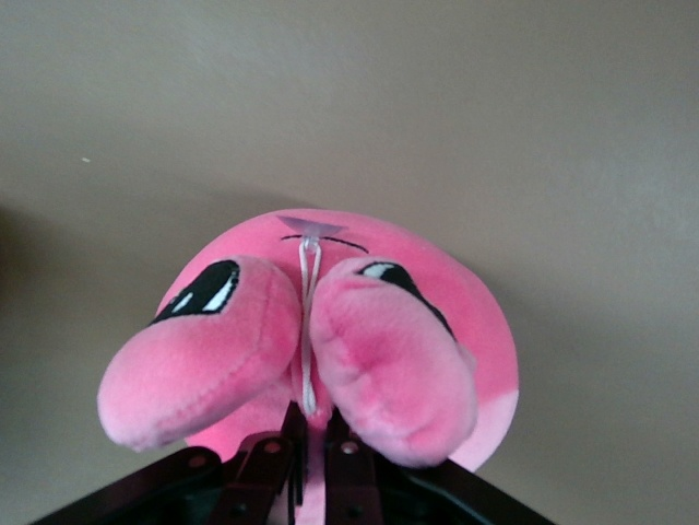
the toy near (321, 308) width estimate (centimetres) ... 8
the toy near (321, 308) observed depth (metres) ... 0.12
